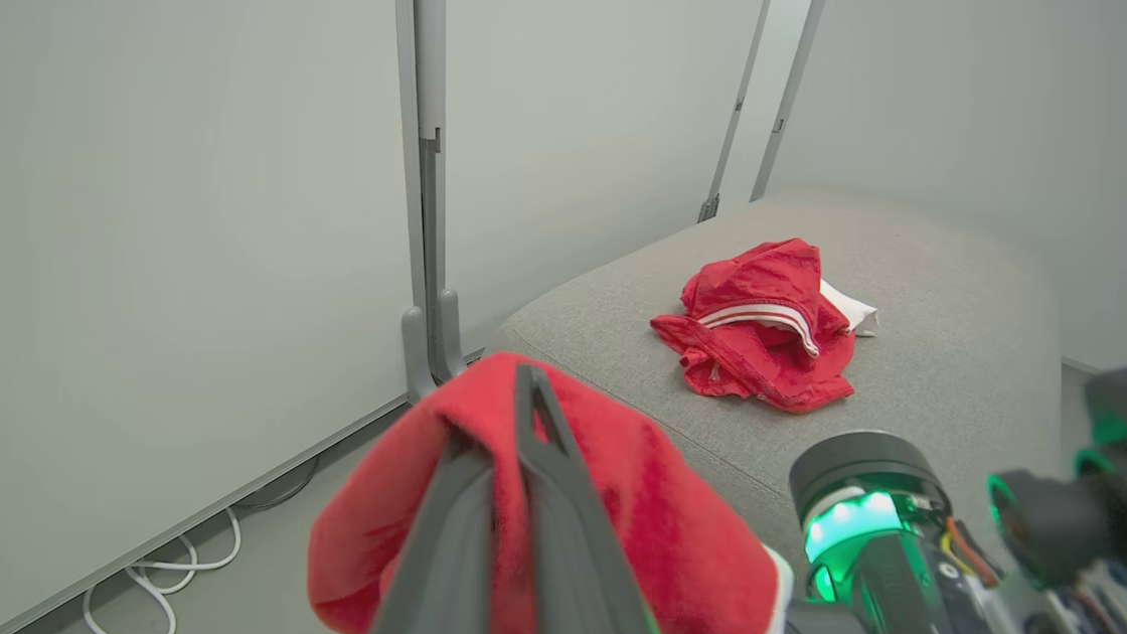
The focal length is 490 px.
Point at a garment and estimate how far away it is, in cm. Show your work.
Pixel: (762, 335)
Endpoints: (704, 267), (833, 400)
Size in pixels = √((833 − 704)² + (400 − 267)²) = 185 px
Actual size ≈ 17.3 cm
Depth = focal length × actual size ÷ size in pixels = 490 × 17.3 ÷ 185 = 45.8 cm
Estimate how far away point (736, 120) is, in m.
1.38
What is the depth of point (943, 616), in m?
0.10
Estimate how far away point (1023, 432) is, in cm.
43.2
